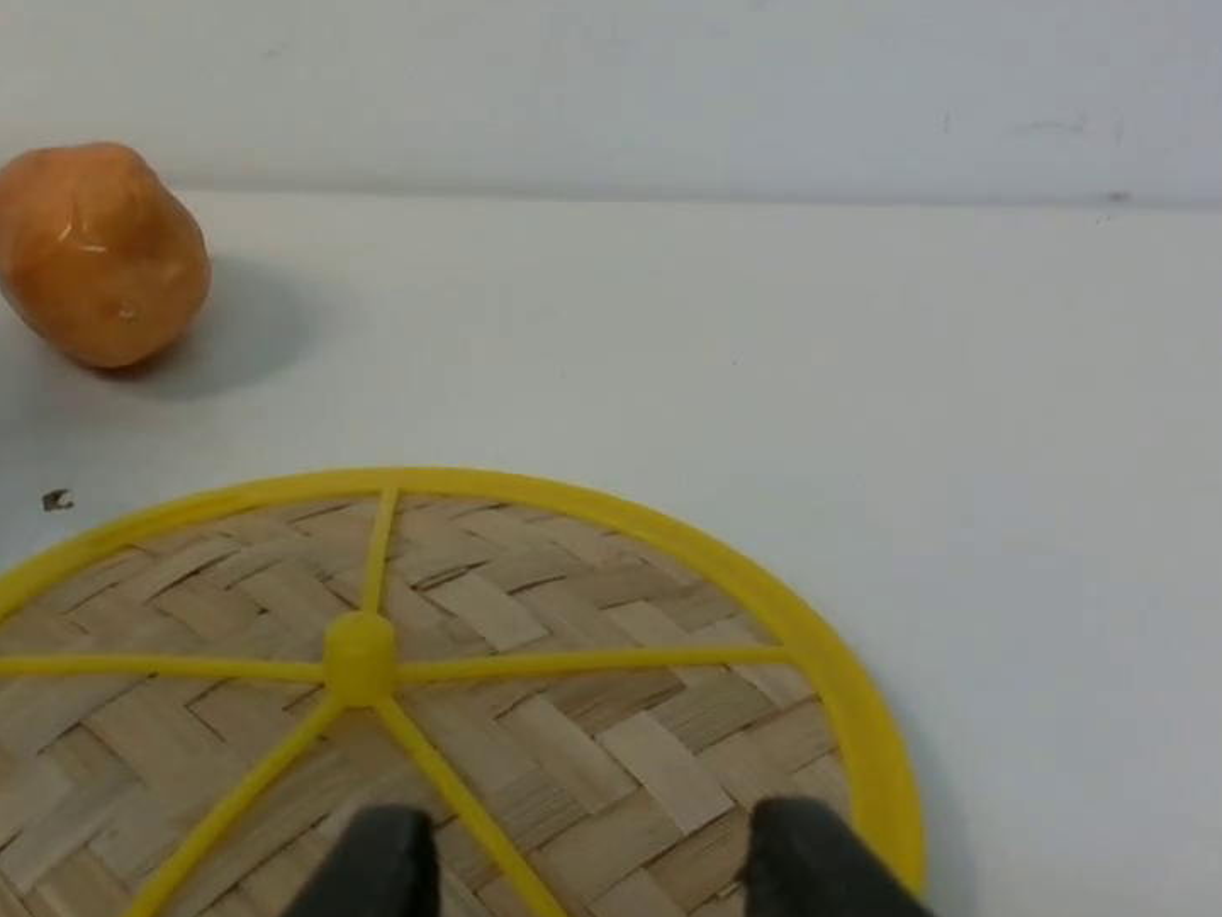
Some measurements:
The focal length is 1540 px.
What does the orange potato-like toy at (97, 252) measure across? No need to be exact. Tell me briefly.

roughly 0.07 m

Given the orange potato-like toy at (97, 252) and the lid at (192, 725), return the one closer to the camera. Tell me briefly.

The lid, I think.

